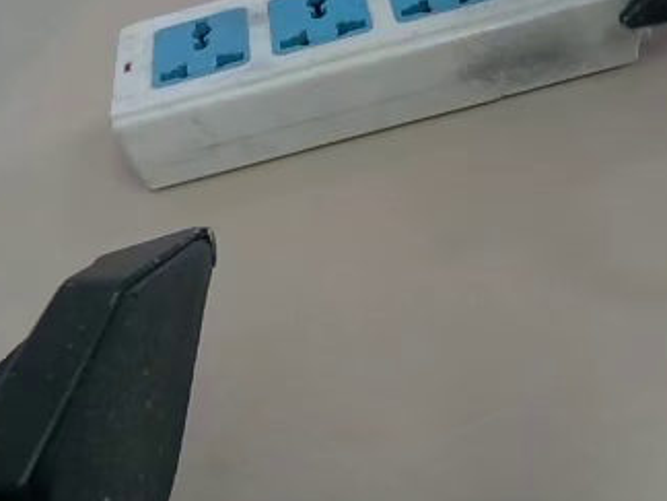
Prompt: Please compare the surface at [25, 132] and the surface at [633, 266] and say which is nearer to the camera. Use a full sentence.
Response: Of the surface at [25, 132] and the surface at [633, 266], nearest the camera position is the surface at [633, 266].

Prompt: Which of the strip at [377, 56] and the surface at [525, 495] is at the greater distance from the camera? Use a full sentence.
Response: From the camera's viewpoint, the farther of the strip at [377, 56] and the surface at [525, 495] is the strip at [377, 56].

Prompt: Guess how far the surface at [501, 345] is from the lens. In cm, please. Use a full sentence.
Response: As far as I can tell, the surface at [501, 345] is 21.5 centimetres from the camera.

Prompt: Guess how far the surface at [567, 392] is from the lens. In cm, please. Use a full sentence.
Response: The range from the camera to the surface at [567, 392] is 20.2 centimetres.

